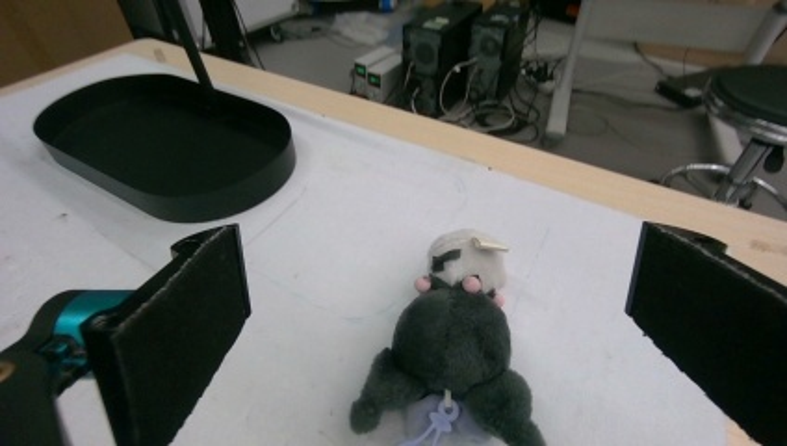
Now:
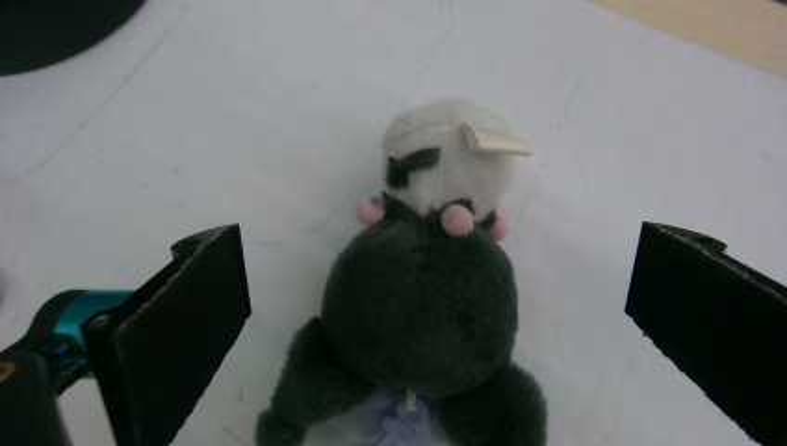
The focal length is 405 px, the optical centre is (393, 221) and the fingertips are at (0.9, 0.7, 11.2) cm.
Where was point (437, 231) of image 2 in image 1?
[460, 290]
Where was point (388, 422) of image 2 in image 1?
[433, 415]
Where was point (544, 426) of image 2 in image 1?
[531, 403]
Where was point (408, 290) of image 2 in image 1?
[445, 316]
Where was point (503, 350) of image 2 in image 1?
[501, 353]
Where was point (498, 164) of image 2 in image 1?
[493, 258]
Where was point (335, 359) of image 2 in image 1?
[400, 366]
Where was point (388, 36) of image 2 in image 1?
[427, 205]
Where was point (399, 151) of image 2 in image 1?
[438, 253]
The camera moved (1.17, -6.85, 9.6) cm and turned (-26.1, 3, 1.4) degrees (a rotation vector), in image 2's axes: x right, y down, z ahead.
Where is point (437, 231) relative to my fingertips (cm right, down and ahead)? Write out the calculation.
Match in image 1: (460, 290)
Lens distortion: small
With the camera's turn undone = (460, 290) rotated by (26.1, -3, -1.4) degrees = (439, 100)
Shift in y = 100 - 231 = -131 px
Pixels from centre = 100 - 221 = -121 px
Depth = (focal length * move down - pixels from centre * move ahead) / shift = (405 * (-6.85) - (-121) * 9.6) / (-131) = (-2774.25 - (-1161.6)) / (-131) = -1612.65 / (-131) = 12.3 cm
Right of the camera = (x - centre x) * depth / focal length = (437 - 393) * 12.3 / 405 = 1.3 cm
Down from the camera = (y - centre y) * depth / focal length = (231 - 221) * 12.3 / 405 = 0.3 cm
Offset = (right, down, depth) - fingertips = (1.3, 0.3, 12.3) - (0.9, 0.7, 11.2) = (0.4, -0.4, 1.1) cm
Would the fingertips close on that exact spot? maybe
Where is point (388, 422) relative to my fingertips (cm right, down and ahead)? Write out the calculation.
Match in image 1: (433, 415)
Lens distortion: small
With the camera's turn undone = (433, 415) rotated by (26.1, -3, -1.4) degrees = (411, 216)
Shift in y = 216 - 422 = -206 px
Pixels from centre = 216 - 221 = -5 px
Depth = (focal length * move down - pixels from centre * move ahead) / shift = (405 * (-6.85) - (-5) * 9.6) / (-206) = (-2774.25 - (-48)) / (-206) = -2726.25 / (-206) = 13.2 cm
Right of the camera = (x - centre x) * depth / focal length = (388 - 393) * 13.2 / 405 = -0.2 cm
Down from the camera = (y - centre y) * depth / focal length = (422 - 221) * 13.2 / 405 = 6.6 cm
Offset = (right, down, depth) - fingertips = (-0.2, 6.6, 13.2) - (0.9, 0.7, 11.2) = (-1.1, 5.9, 2.0) cm
Would the fingertips close on that exact spot? no
